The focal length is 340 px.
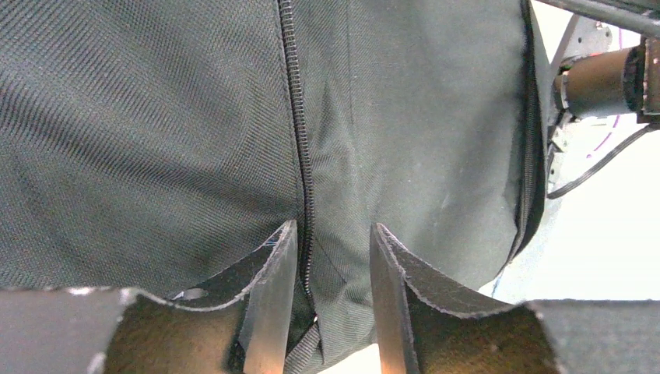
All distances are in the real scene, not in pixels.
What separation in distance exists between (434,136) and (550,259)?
256 mm

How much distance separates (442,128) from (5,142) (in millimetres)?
228

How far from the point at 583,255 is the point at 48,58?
0.520 m

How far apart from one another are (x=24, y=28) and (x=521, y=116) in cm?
30.4

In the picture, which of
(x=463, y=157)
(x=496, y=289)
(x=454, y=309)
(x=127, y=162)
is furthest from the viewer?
(x=496, y=289)

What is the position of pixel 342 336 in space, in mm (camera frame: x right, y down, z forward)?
(3, 84, 192)

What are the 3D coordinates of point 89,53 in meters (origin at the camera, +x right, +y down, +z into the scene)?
(-0.081, -0.045, 0.109)

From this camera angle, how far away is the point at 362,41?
0.610ft

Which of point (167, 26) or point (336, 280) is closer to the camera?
point (167, 26)

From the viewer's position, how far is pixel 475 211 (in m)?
0.269

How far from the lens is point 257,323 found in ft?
0.230

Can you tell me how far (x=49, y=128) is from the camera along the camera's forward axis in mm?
104

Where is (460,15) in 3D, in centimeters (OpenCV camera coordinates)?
(8.6, -12.1, 23.1)

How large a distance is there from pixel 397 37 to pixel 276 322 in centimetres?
18.0

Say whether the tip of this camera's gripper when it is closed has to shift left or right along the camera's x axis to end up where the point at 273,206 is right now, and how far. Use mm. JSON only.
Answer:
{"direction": "left", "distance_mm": 27}

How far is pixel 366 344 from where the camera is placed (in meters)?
0.210

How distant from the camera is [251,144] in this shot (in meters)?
0.142

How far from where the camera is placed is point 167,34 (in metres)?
0.122

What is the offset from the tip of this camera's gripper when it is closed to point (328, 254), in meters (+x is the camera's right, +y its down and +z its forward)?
(-0.003, 0.017, 0.030)

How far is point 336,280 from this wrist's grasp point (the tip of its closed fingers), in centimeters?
4.8

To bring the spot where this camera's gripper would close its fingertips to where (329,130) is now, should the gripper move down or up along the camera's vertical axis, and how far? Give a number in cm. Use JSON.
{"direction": "up", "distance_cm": 4.8}

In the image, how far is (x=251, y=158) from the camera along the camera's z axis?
144 millimetres

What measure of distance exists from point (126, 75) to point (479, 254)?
265mm

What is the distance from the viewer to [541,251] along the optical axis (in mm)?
372

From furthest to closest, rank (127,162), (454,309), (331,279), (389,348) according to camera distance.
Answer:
(331,279)
(127,162)
(389,348)
(454,309)
